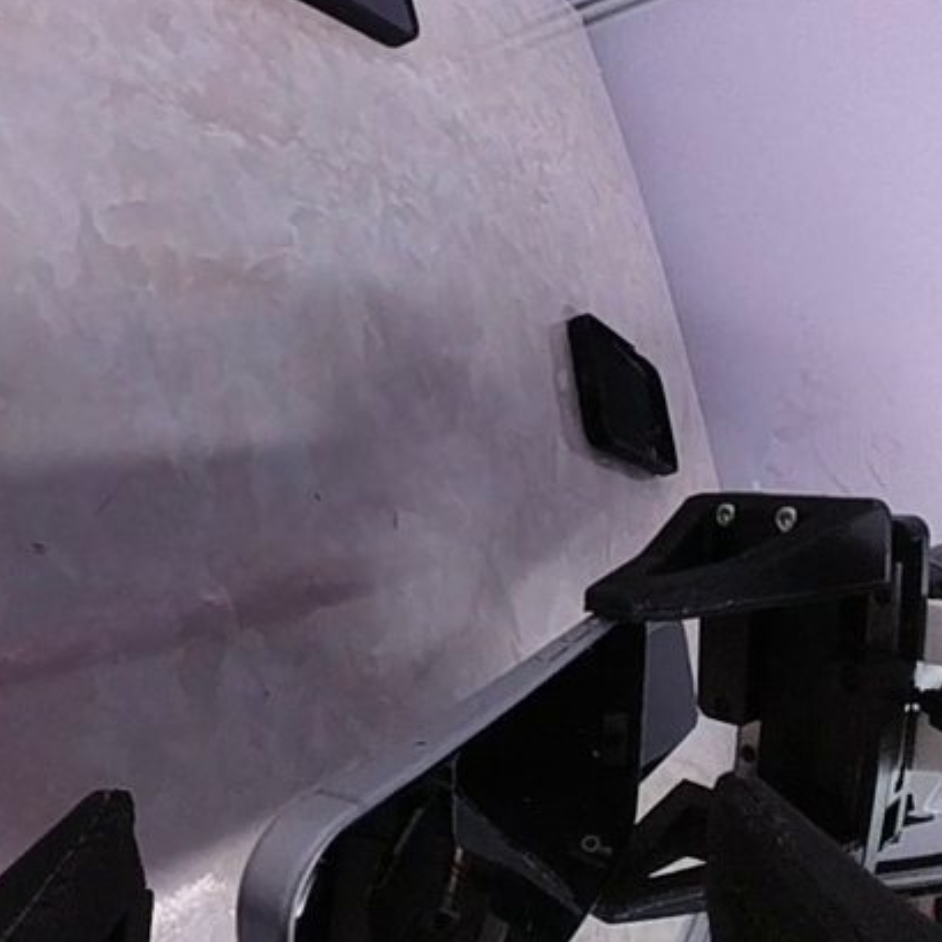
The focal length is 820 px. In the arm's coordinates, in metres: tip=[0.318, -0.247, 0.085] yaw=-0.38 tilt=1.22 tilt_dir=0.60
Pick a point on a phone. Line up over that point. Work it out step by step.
Phone: pixel (450, 860)
Going straight down, the gripper lands at: (415, 832)
Gap right in the image ≈ 0.014 m
Gap up in the image ≈ -0.005 m
Image right, in the arm's axes = (cos(yaw), sin(yaw)) = (cos(-0.38), sin(-0.38)) = (0.929, -0.371)
Image up, in the arm's axes = (-sin(yaw), cos(yaw)) = (0.371, 0.929)
Move = gap right * image right + gap up * image up = 0.014 * (0.929, -0.371) + (-0.005) * (0.371, 0.929) = (0.011, -0.010) m
Goal = tip + move = (0.318, -0.247) + (0.011, -0.010) = (0.329, -0.257) m
Distance to move = sqrt(0.011^2 + (-0.010)^2) = 0.015 m
Lined up before the move (within 0.02 m)? 0.015 < 0.02, so yes
